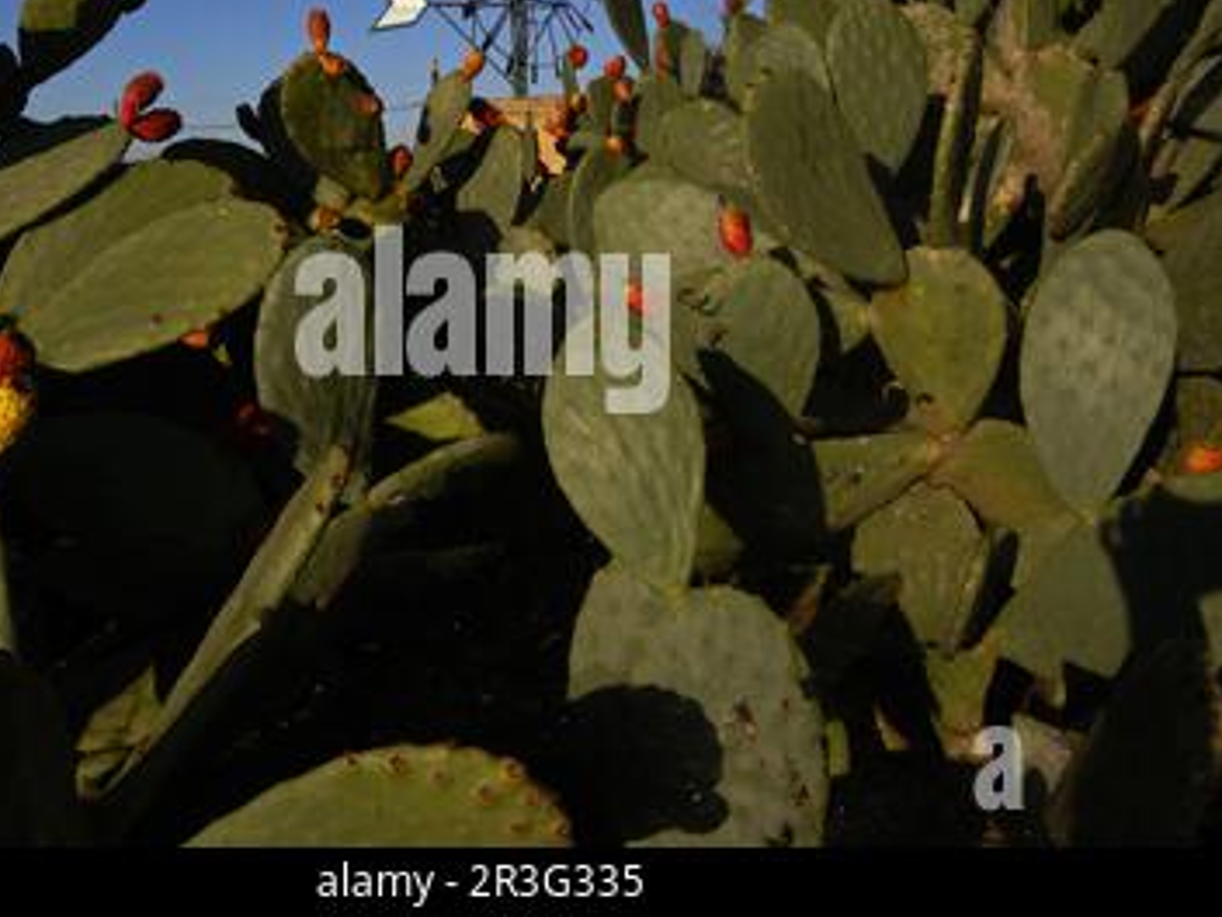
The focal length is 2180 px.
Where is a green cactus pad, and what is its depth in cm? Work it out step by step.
Pixel: (400, 804)
Endpoints: (189, 842), (553, 800)
Apparent span = √((553 − 189)² + (842 − 800)²) = 366 px
Physical span ≈ 21.7 cm
Distance = focal length × physical span ÷ apparent span = 2180 × 21.7 ÷ 366 = 129.3 cm
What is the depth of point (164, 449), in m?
1.624
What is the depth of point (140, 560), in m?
1.587
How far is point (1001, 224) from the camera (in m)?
2.029
